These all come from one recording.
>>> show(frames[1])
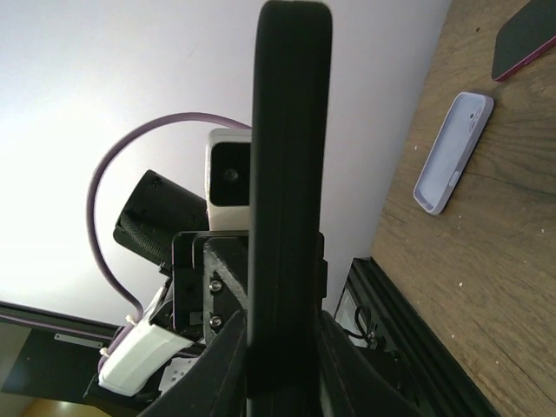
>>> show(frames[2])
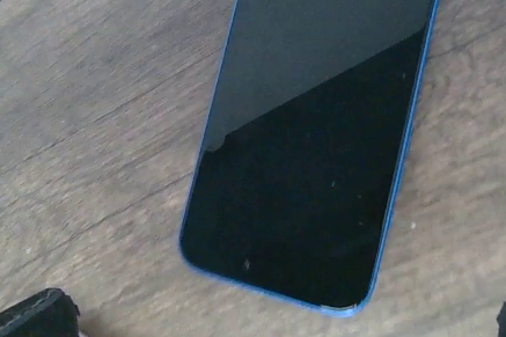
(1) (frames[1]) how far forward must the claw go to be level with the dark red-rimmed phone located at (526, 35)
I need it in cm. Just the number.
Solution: 31.6
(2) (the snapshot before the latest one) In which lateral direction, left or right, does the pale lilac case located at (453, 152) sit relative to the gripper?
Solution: right
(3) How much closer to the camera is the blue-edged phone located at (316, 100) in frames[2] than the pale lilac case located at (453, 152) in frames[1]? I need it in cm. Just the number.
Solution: 27.5
